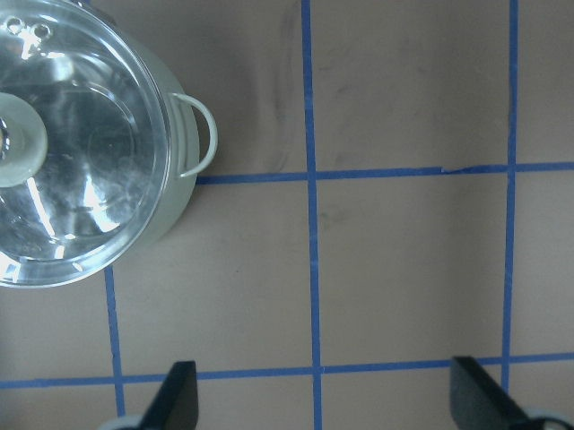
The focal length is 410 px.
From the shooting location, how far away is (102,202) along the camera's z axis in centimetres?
42.5

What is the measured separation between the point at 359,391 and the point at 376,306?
111 mm

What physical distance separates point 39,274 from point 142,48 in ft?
0.713

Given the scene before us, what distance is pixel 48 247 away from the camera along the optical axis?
1.289 ft

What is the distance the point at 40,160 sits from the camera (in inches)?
12.39

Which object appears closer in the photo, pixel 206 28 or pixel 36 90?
pixel 36 90

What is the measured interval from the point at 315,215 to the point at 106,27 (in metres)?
0.282

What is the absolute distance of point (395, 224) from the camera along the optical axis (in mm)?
494

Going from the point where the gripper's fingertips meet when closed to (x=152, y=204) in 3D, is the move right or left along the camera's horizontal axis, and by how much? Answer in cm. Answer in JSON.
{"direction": "left", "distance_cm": 12.9}

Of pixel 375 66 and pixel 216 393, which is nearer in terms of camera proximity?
pixel 375 66

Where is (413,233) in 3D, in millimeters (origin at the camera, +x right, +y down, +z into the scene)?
(145, 25, 496)

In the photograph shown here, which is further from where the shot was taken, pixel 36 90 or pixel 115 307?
pixel 115 307

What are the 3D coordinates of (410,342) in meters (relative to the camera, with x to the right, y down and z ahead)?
(0.146, 0.162, 0.512)

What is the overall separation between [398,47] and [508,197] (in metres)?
0.219

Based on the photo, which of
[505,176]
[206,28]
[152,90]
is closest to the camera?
[152,90]

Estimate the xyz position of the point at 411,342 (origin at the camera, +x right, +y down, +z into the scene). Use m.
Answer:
(0.147, 0.162, 0.512)

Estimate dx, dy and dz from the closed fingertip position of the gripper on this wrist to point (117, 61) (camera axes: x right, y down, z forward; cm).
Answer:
(-15.6, -18.6, 18.4)

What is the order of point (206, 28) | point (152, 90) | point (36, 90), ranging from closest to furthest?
1. point (152, 90)
2. point (36, 90)
3. point (206, 28)

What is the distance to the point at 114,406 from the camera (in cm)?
51.1

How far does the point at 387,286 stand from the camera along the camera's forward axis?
1.650ft

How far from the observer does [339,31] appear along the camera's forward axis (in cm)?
46.5

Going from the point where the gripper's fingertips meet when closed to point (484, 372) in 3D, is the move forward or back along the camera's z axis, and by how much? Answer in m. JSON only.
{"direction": "back", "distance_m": 0.029}

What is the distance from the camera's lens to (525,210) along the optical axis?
0.497 meters

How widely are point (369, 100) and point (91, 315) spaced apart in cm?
41.5

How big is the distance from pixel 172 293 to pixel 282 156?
209 mm

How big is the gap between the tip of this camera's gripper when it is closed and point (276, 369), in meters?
0.378

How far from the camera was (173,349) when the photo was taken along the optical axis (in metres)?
0.504
